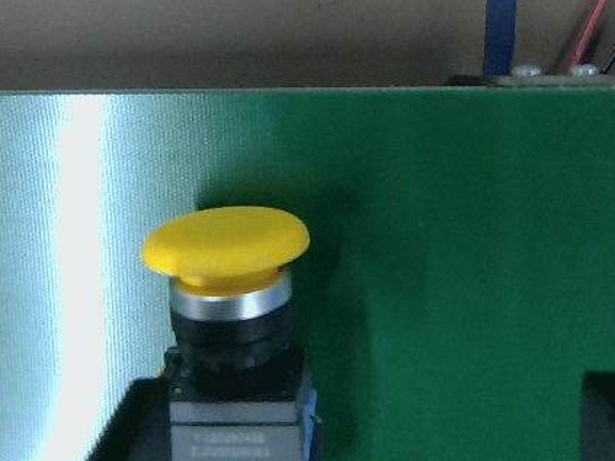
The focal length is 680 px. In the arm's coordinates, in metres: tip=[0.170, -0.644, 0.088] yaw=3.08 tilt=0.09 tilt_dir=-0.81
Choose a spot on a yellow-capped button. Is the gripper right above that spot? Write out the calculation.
Yellow-capped button: pixel (220, 249)
Going straight down, the gripper lands at: (371, 360)
Offset right in the image ≈ -0.033 m
Offset up in the image ≈ 0.036 m
Image right, in the arm's axes = (cos(yaw), sin(yaw)) = (cos(3.08), sin(3.08)) = (-0.998, 0.062)
Image up, in the arm's axes = (-sin(yaw), cos(yaw)) = (-0.062, -0.998)
Move = offset right · image right + offset up · image up = -0.033 · (-0.998, 0.062) + 0.036 · (-0.062, -0.998) = (0.031, -0.038) m
New position = tip + move = (0.170, -0.644) + (0.031, -0.038) = (0.201, -0.682) m
Length of the move = √(0.031² + (-0.038)²) = 0.049 m
Lined up (within 0.02 m)? 0.049 ≥ 0.02, so no
